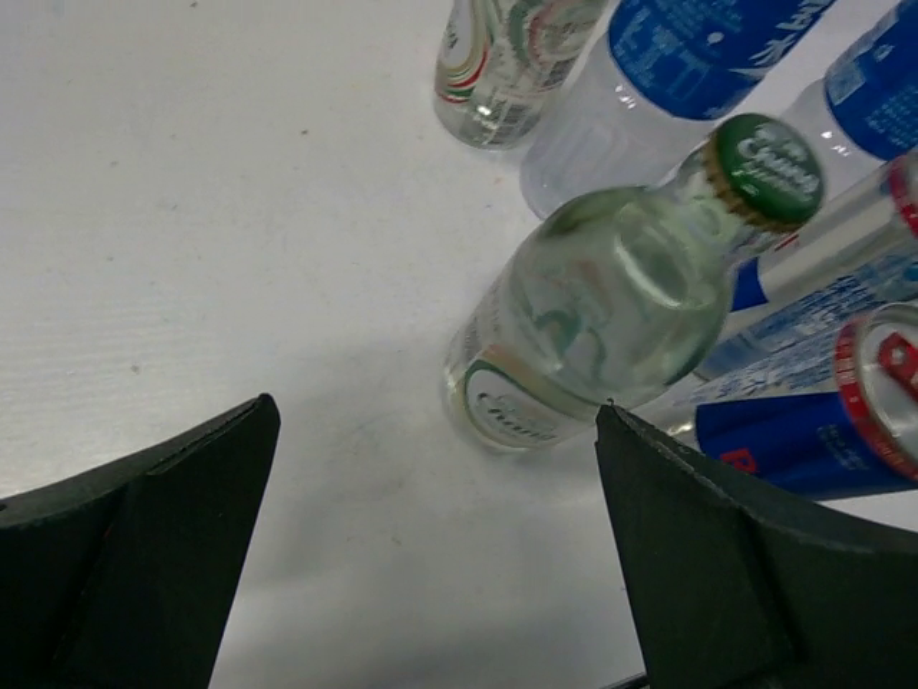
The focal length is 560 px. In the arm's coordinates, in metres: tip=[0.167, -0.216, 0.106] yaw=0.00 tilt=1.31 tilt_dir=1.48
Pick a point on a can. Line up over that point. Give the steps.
Can: pixel (818, 419)
Going straight down, the gripper lands at: (368, 477)
Offset right in the picture ≈ 0.109 m
Offset up in the picture ≈ 0.004 m
Picture right, in the arm's axes = (cos(yaw), sin(yaw)) = (cos(0.00), sin(0.00)) = (1.000, 0.000)
Picture up, in the arm's axes = (-sin(yaw), cos(yaw)) = (0.000, 1.000)
Move = offset right · picture right + offset up · picture up = 0.109 · (1.000, 0.000) + 0.004 · (0.000, 1.000) = (0.109, 0.004) m
Target = tip + move = (0.167, -0.216) + (0.109, 0.004) = (0.276, -0.212) m
Distance to move = √(0.109² + 0.004²) = 0.109 m
Lined up to begin with (within 0.02 m)? 0.109 ≥ 0.02, so no
